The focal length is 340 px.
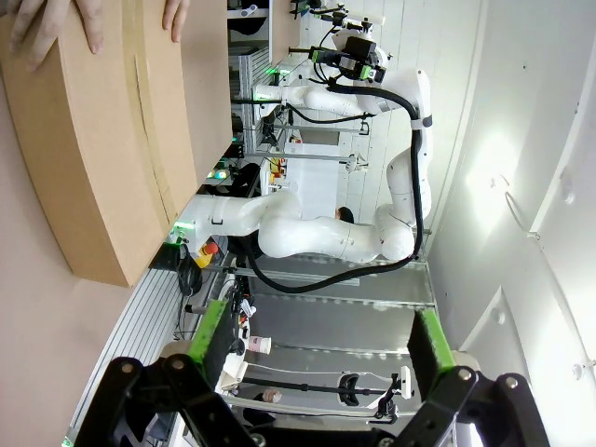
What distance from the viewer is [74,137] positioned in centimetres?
26.2

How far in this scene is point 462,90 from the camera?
2.717 meters

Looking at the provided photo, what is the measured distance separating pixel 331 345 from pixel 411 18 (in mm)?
2959

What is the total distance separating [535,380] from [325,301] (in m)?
2.051

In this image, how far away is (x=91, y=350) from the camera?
0.425 meters

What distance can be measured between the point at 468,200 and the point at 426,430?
3.169 meters

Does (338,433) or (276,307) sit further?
(276,307)

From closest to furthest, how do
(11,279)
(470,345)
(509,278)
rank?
(11,279) → (509,278) → (470,345)

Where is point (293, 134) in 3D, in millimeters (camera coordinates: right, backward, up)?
(-34, -2374, 676)

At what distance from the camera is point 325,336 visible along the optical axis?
114.73 inches

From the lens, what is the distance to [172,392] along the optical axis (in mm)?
91

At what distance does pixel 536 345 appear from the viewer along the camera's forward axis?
5.348 ft

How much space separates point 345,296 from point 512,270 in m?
1.649

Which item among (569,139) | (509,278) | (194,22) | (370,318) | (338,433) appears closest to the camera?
(338,433)

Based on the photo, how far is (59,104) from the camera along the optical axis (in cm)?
24.3

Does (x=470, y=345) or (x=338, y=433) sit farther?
(x=470, y=345)

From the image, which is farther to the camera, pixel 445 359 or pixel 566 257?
pixel 566 257

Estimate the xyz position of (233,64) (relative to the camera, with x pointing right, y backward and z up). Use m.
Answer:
(-0.344, -1.616, 0.862)

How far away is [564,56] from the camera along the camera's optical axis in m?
1.401

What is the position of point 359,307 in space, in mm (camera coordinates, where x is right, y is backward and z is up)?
(593, -3169, -766)

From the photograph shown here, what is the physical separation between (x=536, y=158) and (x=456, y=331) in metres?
1.712

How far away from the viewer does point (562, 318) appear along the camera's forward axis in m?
1.435

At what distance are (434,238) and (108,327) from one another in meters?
3.639
